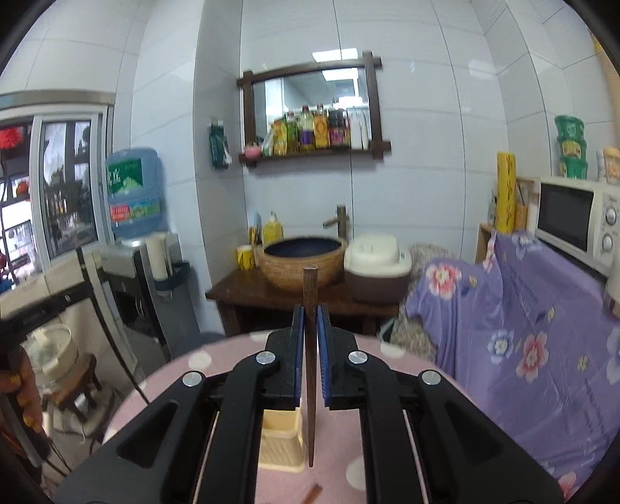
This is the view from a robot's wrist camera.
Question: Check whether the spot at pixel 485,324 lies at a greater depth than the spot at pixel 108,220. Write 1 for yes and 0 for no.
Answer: 0

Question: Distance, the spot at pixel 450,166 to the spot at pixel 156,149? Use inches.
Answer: 56.4 inches

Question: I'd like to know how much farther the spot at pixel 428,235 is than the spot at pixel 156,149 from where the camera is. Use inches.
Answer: 8.7 inches

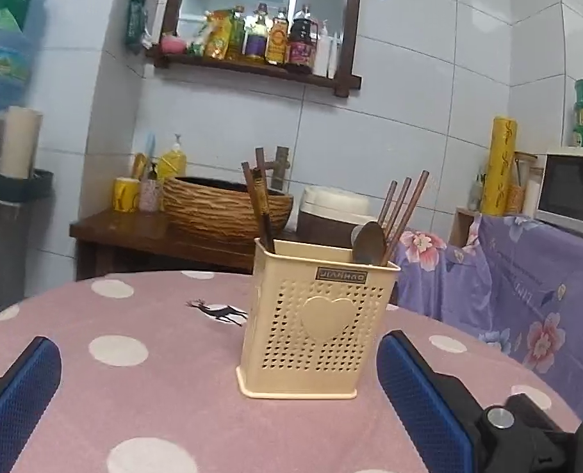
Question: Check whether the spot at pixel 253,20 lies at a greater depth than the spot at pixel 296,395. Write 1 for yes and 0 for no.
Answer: 1

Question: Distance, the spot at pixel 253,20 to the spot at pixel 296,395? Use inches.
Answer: 49.7 inches

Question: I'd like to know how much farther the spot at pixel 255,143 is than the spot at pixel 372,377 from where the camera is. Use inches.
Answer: 35.8 inches

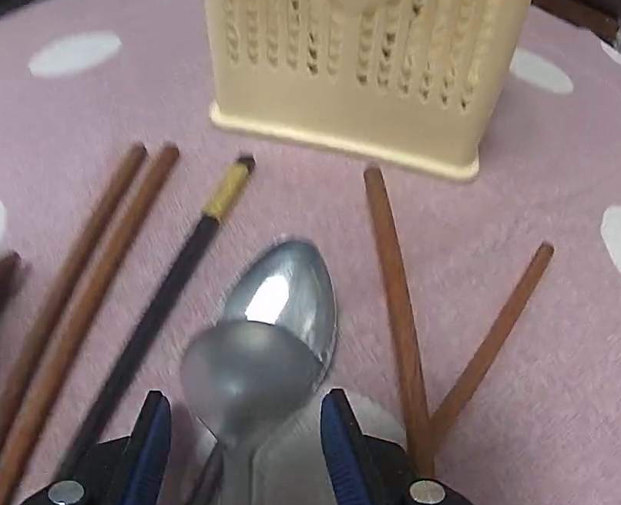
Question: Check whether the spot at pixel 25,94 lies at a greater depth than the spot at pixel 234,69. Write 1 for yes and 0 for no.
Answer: 1

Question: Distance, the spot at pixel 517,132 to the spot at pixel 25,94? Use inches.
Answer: 11.8 inches

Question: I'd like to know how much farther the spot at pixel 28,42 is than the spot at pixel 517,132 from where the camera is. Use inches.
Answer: 2.3 inches

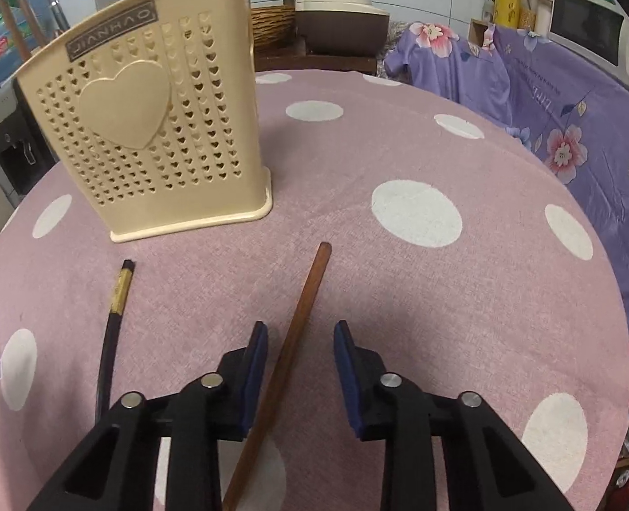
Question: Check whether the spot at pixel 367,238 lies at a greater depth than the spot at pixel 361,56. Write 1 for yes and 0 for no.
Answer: 0

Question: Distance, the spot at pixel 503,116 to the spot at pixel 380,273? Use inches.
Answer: 32.1 inches

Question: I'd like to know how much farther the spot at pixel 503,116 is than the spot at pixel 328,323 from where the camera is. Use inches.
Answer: 18.1 inches

